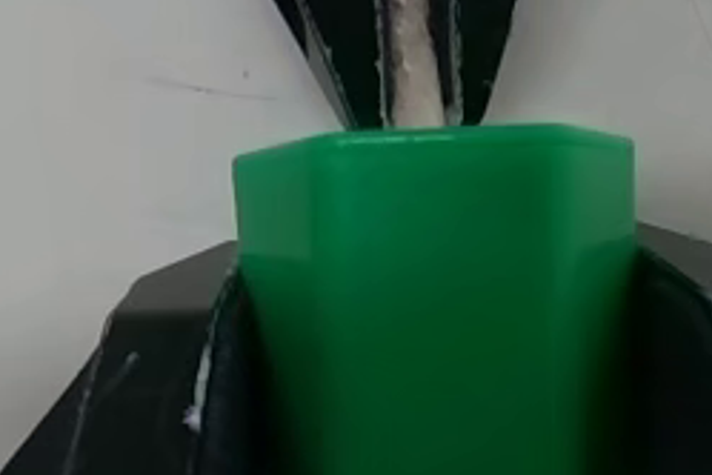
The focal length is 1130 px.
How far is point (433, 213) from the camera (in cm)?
7.7
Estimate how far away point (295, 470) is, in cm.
8.3
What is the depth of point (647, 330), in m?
0.082
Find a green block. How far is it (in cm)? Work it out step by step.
Location: (433, 273)
Opposite edges: (264, 345), (621, 331)
Span in pixels = √((621 − 264)² + (345 − 331)²) = 357 px
True span ≈ 2.6 cm
Depth = focal length × true span ÷ span in pixels = 1130 × 2.6 ÷ 357 = 8.2 cm
